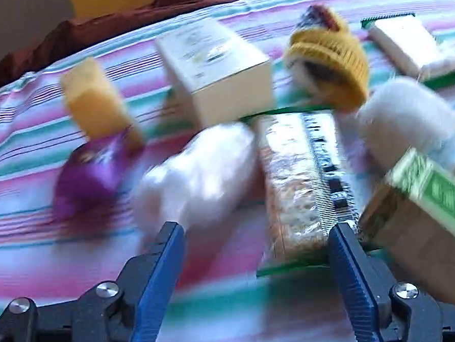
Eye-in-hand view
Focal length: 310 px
Which half of the photo should I crop off to keep the ribbed yellow knitted hat, left or right?
[A] right
[B] left
Answer:
B
If the camera were level and pointing due south, would the ribbed yellow knitted hat be toward the east or west?
[A] west
[B] east
Answer:
A
